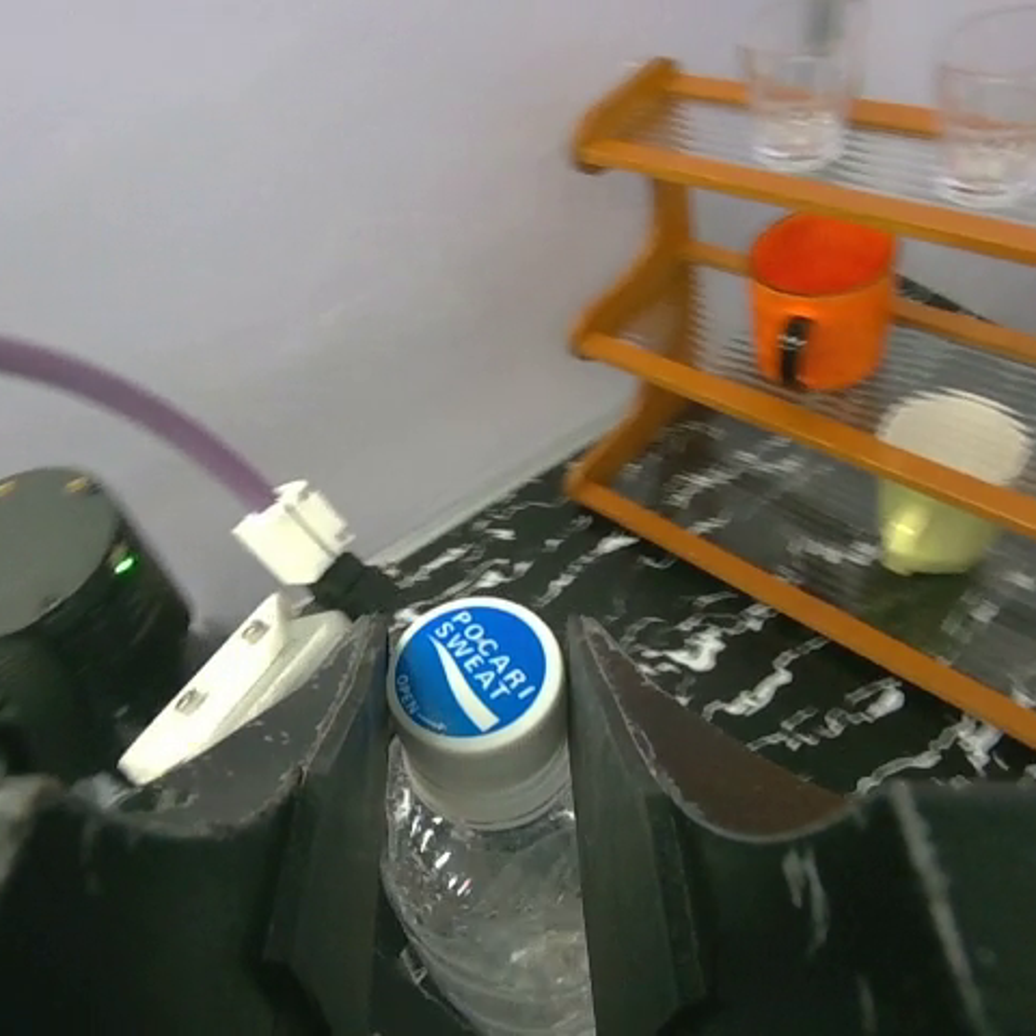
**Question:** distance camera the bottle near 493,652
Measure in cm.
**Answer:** 13.3cm

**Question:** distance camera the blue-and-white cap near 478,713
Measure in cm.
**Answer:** 12.7cm

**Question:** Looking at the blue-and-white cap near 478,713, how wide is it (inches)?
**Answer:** 1.0in

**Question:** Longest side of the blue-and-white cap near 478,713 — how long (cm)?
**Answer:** 3.7cm

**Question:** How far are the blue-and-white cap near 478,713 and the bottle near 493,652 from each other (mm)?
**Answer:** 10mm

